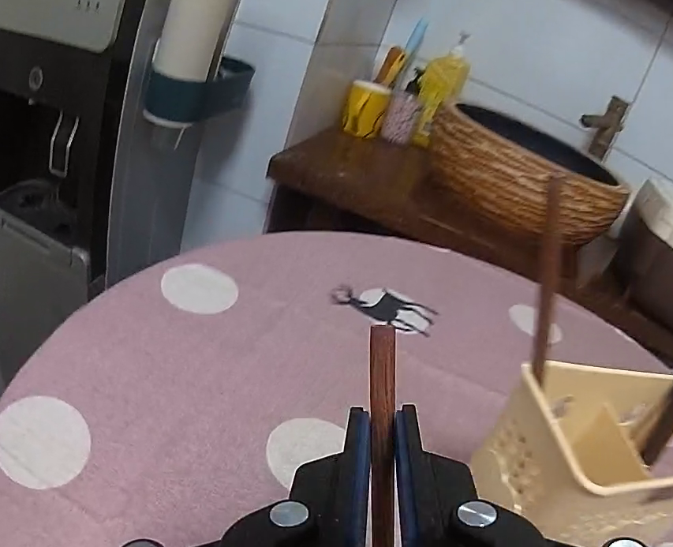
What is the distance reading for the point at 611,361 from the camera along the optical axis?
512 millimetres

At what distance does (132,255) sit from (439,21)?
0.805 meters

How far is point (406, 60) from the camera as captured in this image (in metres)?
0.987

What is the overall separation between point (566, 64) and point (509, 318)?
72.3 cm

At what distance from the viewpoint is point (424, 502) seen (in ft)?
0.263

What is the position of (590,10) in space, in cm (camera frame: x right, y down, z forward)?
(54.0, -59.2, 84.5)

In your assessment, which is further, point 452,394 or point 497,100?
point 497,100

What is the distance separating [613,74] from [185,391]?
1058 mm

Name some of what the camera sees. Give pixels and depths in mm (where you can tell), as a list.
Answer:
- brown wooden chopstick (383, 369)
- water dispenser (67, 124)
- pink dotted tablecloth (193, 384): 328 mm
- cream utensil holder (611, 447): 206 mm

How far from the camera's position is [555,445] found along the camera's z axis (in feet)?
0.515

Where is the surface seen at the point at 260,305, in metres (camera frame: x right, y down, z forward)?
(-0.067, 0.028, 0.424)

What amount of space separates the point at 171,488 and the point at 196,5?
526 mm

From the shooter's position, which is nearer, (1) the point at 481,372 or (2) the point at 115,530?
(2) the point at 115,530

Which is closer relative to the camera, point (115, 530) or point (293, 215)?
point (115, 530)

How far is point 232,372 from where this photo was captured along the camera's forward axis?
348mm

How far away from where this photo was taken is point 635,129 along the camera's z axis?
3.023ft

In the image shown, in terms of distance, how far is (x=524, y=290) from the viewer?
1.958 ft

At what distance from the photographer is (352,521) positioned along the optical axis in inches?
3.00
